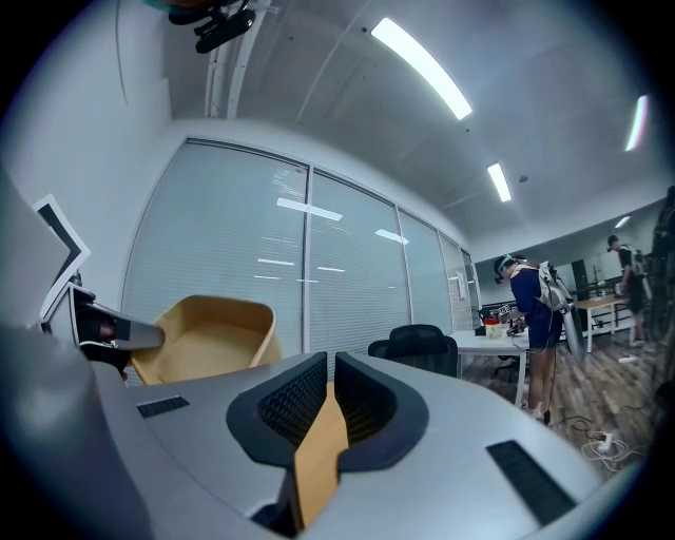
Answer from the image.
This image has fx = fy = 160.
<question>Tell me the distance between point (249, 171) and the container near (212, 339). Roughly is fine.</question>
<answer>About 48 in.</answer>
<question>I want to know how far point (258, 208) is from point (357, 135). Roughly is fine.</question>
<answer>About 68 in, straight-line.</answer>
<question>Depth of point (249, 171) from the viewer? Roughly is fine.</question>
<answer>About 37 in from the camera.</answer>
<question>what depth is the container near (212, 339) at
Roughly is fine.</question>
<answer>About 6 in.</answer>
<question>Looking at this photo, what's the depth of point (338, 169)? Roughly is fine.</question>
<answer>Looks like 55 in.</answer>
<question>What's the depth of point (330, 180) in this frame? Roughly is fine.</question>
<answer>Approximately 51 in.</answer>
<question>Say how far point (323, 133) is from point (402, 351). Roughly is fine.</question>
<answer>84 in or so.</answer>
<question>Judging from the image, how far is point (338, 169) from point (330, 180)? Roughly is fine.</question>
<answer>Roughly 9 in.</answer>
